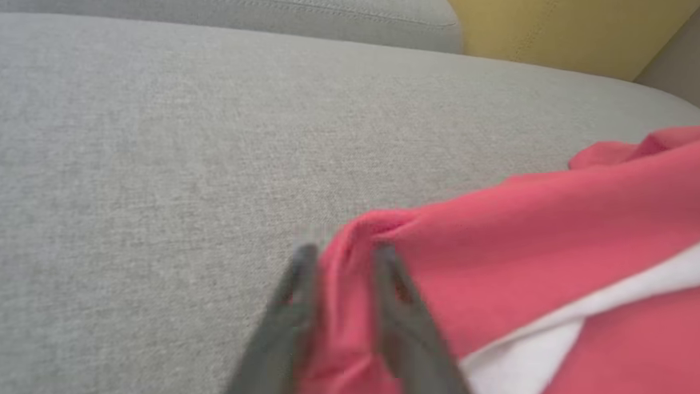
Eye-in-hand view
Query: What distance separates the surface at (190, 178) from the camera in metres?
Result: About 0.154 meters
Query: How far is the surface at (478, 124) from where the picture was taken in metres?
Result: About 0.250 meters
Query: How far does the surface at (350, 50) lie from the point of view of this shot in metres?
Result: About 0.287 meters
